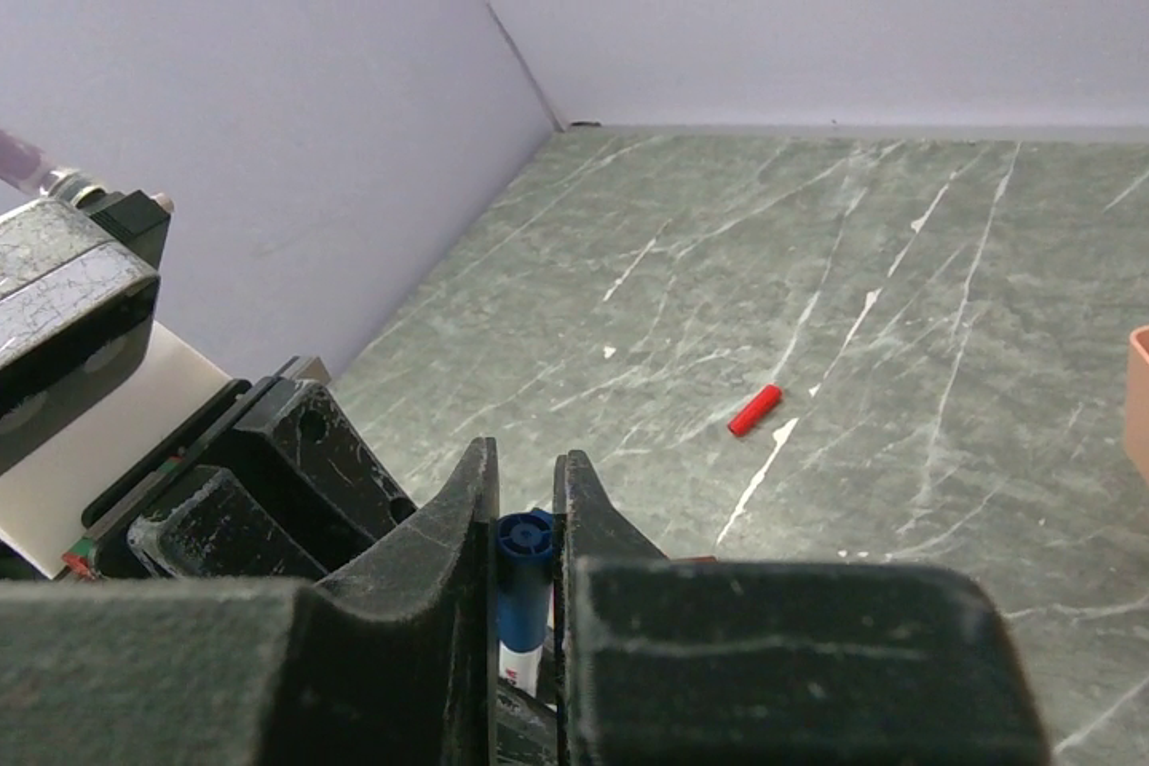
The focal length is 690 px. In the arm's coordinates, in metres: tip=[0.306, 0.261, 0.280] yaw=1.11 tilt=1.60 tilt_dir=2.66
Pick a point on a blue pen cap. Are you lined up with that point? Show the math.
Blue pen cap: at (525, 546)
Where the gripper would land, going straight down: (828, 763)
Offset right in the picture ≈ 0.000 m
Offset up in the picture ≈ -0.021 m, after correcting for the viewing angle (in raw pixels, the point is above the landing spot)
Picture right, in the arm's axes = (cos(yaw), sin(yaw)) = (cos(1.11), sin(1.11)) = (0.445, 0.896)
Picture up, in the arm's axes = (-sin(yaw), cos(yaw)) = (-0.896, 0.445)
Move = offset right × picture right + offset up × picture up = 0.000 × (0.445, 0.896) + (-0.021) × (-0.896, 0.445) = (0.019, -0.009) m
Goal = tip + move = (0.306, 0.261) + (0.019, -0.009) = (0.325, 0.252) m
Length of the move = √(0.019² + (-0.009)²) = 0.021 m
Lined up (within 0.02 m)? 0.021 ≥ 0.02, so no
